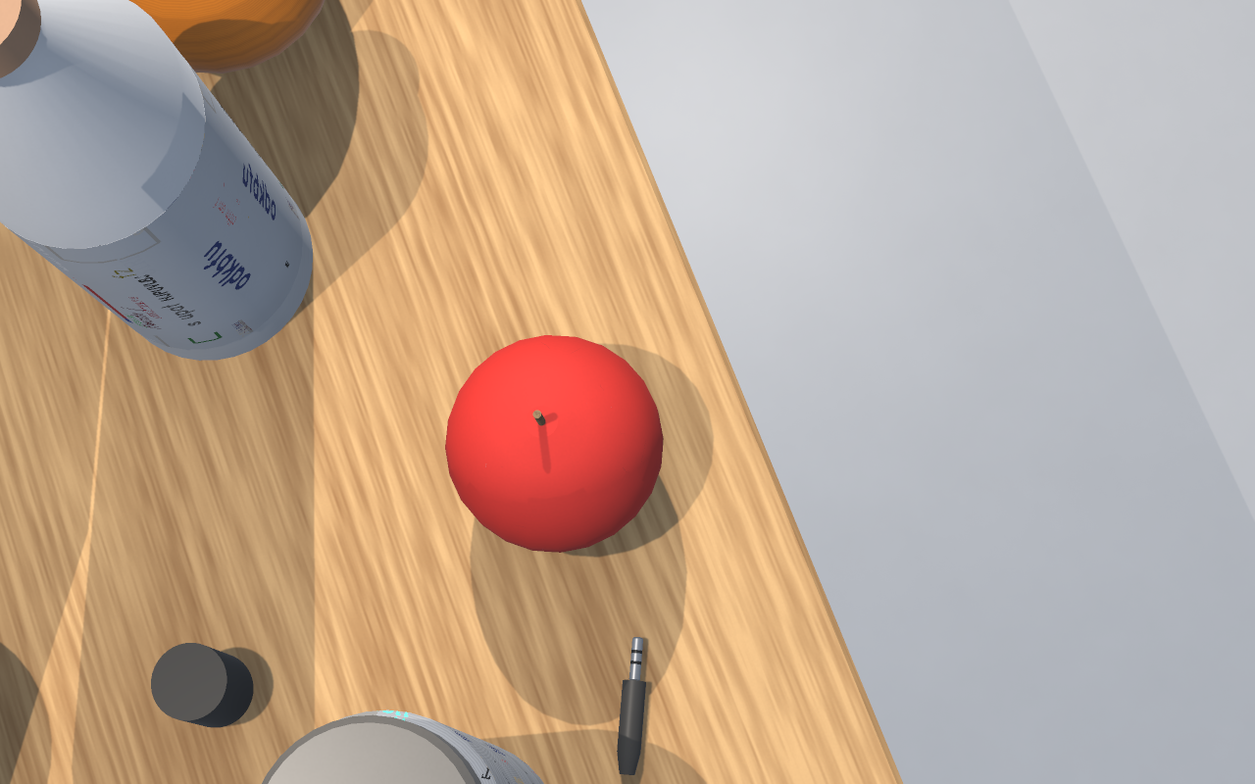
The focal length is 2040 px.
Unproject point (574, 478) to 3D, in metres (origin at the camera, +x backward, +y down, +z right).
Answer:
(-0.609, 0.026, -0.016)

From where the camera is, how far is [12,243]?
0.706 meters

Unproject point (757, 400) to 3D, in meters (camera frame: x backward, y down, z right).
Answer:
(-1.536, 0.006, 0.098)

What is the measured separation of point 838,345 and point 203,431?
2.982ft

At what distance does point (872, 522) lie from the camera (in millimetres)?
1507

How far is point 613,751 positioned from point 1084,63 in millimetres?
1060

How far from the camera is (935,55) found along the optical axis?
1.587 m

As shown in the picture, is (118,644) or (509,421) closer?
(509,421)

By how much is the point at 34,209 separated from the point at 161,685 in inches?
6.61

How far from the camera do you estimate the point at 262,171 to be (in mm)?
637

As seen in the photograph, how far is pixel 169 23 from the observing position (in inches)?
25.83

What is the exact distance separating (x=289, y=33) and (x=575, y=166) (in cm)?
10.5

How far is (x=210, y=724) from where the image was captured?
0.649 metres

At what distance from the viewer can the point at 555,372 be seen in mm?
616

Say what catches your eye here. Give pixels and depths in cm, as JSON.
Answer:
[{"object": "cap", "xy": [201, 685], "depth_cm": 63.2}]

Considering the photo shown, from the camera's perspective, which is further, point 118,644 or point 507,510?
point 118,644

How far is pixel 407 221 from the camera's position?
0.695 m

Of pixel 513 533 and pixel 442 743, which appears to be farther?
pixel 513 533
